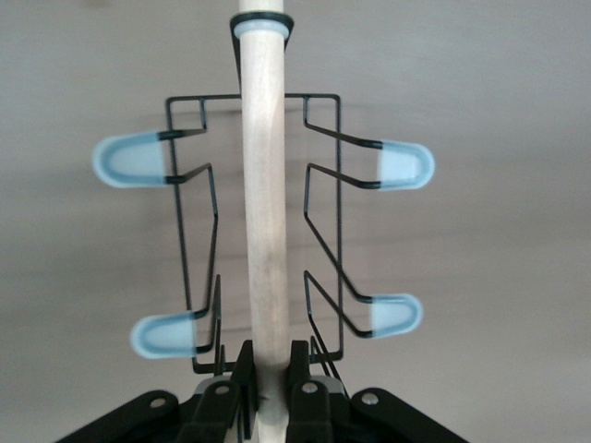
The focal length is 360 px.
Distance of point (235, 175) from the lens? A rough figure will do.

353 millimeters

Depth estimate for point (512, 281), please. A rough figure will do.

422 millimeters

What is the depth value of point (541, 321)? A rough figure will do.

445 millimeters

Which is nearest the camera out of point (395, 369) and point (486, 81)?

Point (486, 81)

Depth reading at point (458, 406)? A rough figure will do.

476 millimeters

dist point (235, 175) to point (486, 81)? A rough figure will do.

262 millimeters

